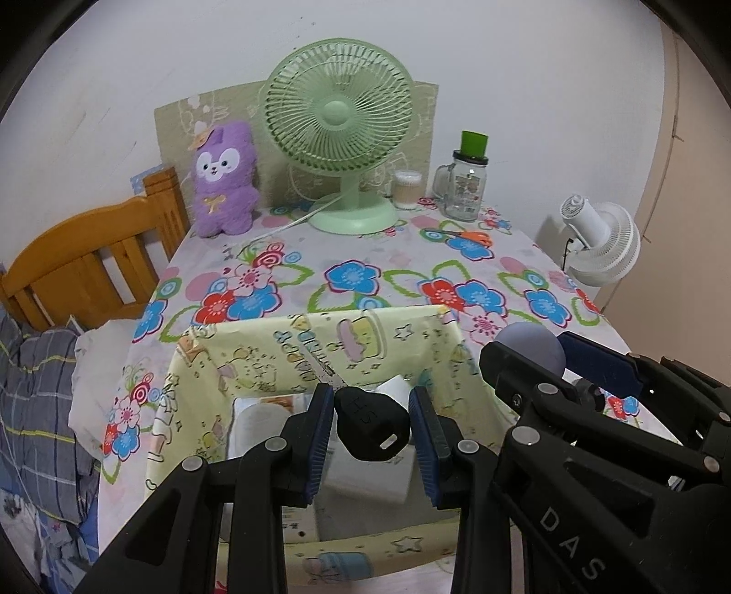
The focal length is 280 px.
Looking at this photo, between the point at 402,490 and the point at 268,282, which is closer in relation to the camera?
the point at 402,490

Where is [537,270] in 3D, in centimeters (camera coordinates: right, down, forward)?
(29.5, -8.6, 42.1)

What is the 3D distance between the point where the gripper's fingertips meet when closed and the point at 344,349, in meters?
0.075

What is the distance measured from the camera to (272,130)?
12.47 inches

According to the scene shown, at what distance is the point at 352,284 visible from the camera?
36.8 cm

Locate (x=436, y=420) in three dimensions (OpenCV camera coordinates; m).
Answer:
(0.024, 0.036, 0.093)

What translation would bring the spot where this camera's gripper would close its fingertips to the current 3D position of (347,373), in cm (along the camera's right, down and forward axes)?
(-1.6, 0.8, 8.9)

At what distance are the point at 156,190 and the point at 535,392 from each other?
2.128 feet

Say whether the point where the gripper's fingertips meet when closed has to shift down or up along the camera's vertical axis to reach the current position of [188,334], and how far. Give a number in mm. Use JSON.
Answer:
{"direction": "up", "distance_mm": 24}

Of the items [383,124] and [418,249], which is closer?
[383,124]

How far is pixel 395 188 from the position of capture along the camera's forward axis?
536 mm

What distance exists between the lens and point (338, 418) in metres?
0.116

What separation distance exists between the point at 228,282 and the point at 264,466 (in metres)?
0.359

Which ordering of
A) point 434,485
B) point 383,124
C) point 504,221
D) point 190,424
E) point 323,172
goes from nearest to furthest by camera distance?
1. point 434,485
2. point 190,424
3. point 383,124
4. point 323,172
5. point 504,221

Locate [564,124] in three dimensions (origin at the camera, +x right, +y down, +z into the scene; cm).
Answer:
(55.5, -55.3, 50.2)

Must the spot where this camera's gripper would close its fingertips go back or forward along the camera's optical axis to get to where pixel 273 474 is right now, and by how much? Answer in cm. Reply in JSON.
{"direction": "back", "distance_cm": 6.6}

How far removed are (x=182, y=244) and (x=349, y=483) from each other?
0.524m

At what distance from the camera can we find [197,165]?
392mm

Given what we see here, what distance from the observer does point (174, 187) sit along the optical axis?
0.429 m

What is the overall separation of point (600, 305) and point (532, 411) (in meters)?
1.489

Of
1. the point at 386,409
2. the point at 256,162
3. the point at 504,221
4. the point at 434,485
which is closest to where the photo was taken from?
the point at 434,485

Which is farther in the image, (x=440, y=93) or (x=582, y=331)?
(x=440, y=93)

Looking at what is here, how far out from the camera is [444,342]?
0.626ft

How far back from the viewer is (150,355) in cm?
26.5

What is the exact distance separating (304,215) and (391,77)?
0.319 m

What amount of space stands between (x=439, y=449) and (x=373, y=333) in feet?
0.417

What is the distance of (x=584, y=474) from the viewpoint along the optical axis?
0.038 m
